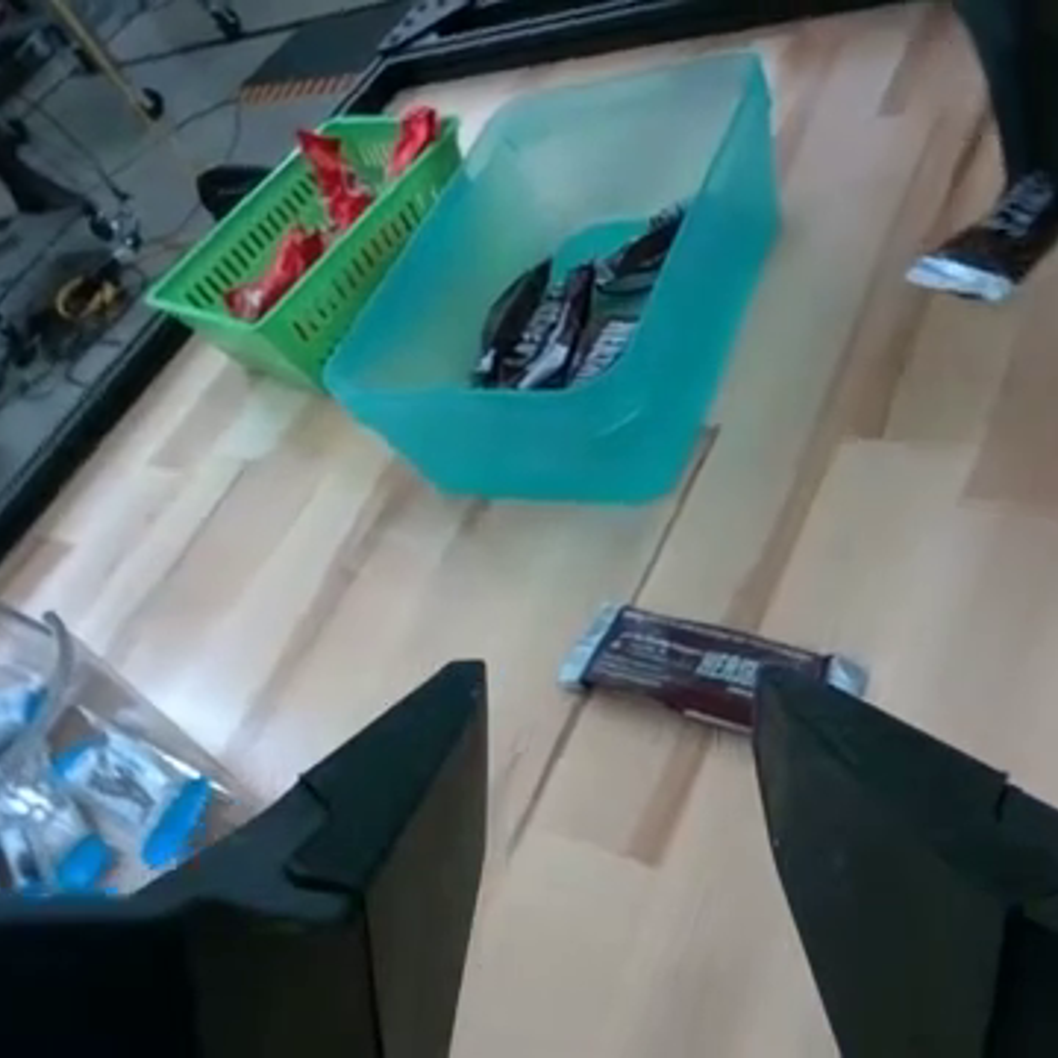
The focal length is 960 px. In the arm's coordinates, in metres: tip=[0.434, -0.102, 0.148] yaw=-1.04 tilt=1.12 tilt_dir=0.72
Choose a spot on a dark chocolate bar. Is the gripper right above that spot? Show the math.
Dark chocolate bar: at (683, 662)
Spot straight below the gripper: (822, 1045)
Gap right in the picture ≈ -0.019 m
Gap up in the picture ≈ 0.102 m
Picture right, in the arm's axes = (cos(yaw), sin(yaw)) = (cos(-1.04), sin(-1.04)) = (0.506, -0.862)
Picture up, in the arm's axes = (-sin(yaw), cos(yaw)) = (0.862, 0.506)
Move = gap right × picture right + gap up × picture up = -0.019 × (0.506, -0.862) + 0.102 × (0.862, 0.506) = (0.078, 0.068) m
Goal = tip + move = (0.434, -0.102) + (0.078, 0.068) = (0.512, -0.034) m
Distance to move = √(0.078² + 0.068²) = 0.103 m
Lined up (within 0.02 m)? 0.103 ≥ 0.02, so no
